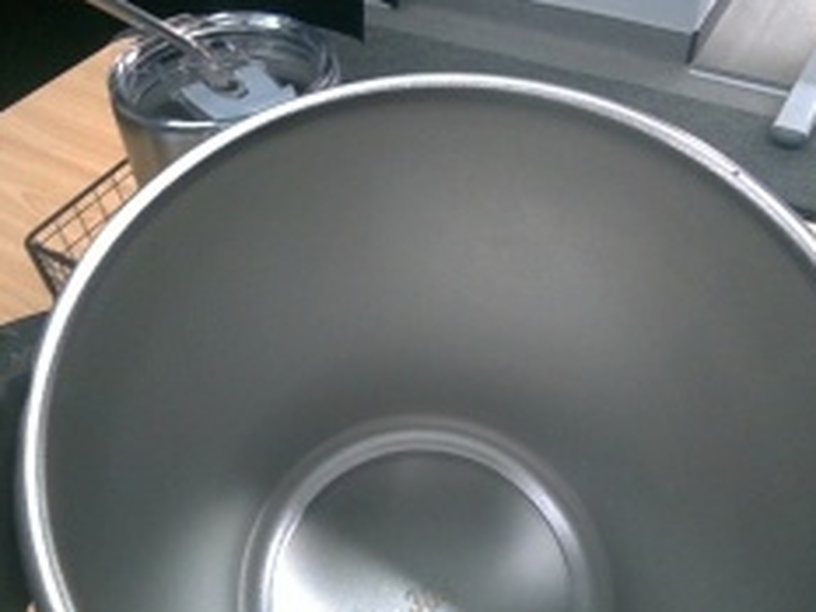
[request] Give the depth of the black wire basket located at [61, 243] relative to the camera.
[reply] About 0.483 m.
